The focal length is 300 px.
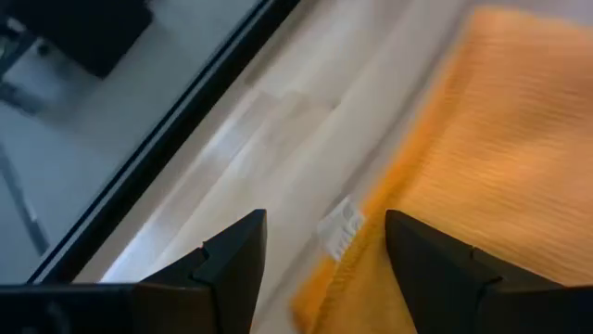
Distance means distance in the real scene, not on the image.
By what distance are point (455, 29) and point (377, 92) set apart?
0.215ft

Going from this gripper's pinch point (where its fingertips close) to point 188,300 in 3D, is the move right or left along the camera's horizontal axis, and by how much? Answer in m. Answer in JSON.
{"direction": "left", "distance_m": 0.028}

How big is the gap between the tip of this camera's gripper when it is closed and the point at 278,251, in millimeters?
74

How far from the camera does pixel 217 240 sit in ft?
0.26

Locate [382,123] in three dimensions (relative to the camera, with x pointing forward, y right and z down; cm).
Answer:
(18.5, 5.1, -2.8)

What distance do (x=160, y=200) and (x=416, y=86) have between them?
197 mm

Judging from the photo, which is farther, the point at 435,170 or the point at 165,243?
the point at 165,243

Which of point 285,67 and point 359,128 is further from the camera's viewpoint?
point 285,67

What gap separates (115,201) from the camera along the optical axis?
0.759 ft

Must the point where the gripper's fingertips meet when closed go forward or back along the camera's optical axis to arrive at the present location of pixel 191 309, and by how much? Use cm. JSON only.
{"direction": "back", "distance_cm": 6.0}

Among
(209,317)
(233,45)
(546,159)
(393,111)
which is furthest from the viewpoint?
(233,45)

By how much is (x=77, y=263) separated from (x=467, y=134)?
276 millimetres

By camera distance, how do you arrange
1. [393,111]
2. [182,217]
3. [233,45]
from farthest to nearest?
[233,45], [182,217], [393,111]

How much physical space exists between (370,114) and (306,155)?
48 mm

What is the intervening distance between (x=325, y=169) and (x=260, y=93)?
91 millimetres

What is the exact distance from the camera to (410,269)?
87mm

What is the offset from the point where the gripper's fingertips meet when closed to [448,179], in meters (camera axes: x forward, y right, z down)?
(0.025, 0.057, -0.015)

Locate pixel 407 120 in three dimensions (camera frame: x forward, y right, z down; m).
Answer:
(0.180, 0.065, -0.030)

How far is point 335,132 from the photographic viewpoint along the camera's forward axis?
0.639ft

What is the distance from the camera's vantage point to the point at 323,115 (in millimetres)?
205

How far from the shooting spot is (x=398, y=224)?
0.09 meters

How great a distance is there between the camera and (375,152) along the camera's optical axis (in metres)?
0.18

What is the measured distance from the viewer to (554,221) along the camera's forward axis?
0.11 m

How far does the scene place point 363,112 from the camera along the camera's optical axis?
0.635ft

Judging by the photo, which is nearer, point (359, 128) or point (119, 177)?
point (359, 128)

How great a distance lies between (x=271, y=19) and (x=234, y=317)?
24.9 cm

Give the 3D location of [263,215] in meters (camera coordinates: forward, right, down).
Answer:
(0.102, -0.012, 0.016)
